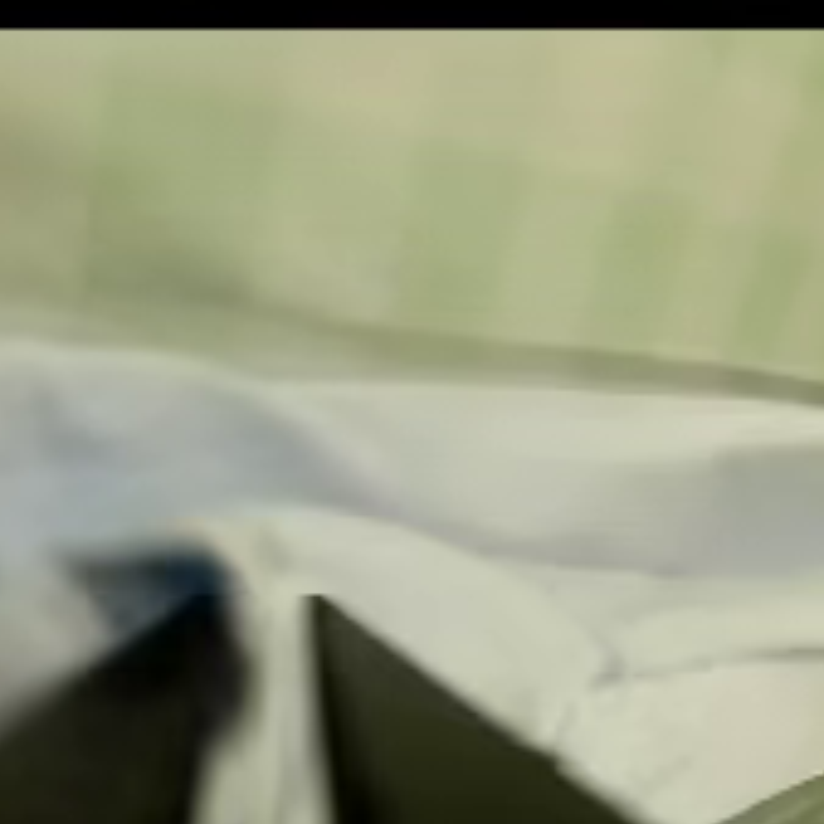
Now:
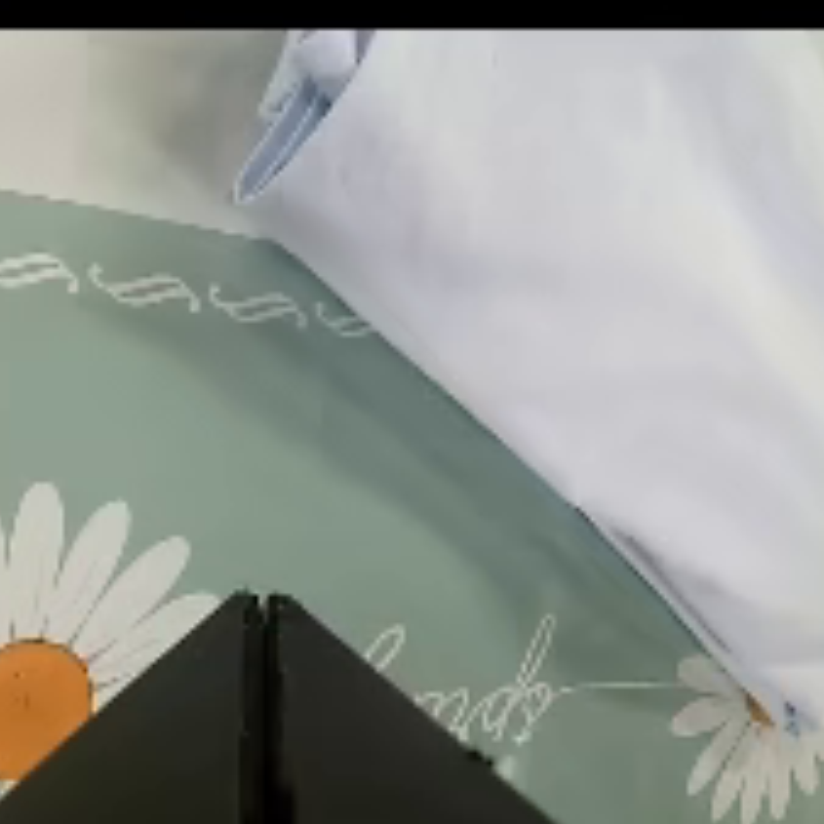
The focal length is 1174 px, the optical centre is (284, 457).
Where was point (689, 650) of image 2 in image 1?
out of view
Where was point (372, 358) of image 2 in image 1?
out of view
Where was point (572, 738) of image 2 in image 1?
out of view
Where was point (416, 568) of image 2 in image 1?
out of view
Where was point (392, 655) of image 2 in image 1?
out of view
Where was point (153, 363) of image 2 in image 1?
out of view
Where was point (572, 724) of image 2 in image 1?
out of view
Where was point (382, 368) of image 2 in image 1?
out of view
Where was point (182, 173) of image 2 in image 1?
out of view
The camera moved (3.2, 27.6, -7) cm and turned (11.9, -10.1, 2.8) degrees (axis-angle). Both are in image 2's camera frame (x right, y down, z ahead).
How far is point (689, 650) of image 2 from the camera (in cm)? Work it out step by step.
Same point in image 1: out of view, so can't triangulate
Estimated depth ~ 43.9 cm
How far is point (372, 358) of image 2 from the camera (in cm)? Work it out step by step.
Same point in image 1: out of view, so can't triangulate
Estimated depth ~ 34.7 cm
